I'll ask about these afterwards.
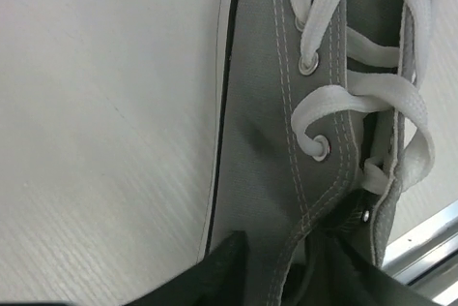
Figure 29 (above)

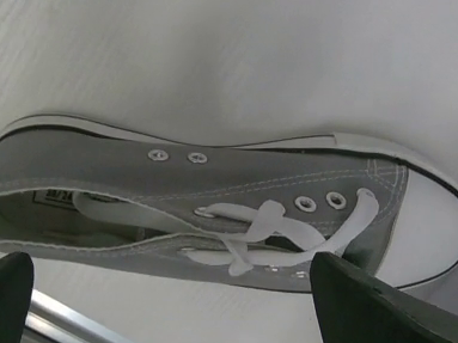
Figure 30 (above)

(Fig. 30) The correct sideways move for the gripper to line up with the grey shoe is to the left.
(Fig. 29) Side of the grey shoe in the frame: right.
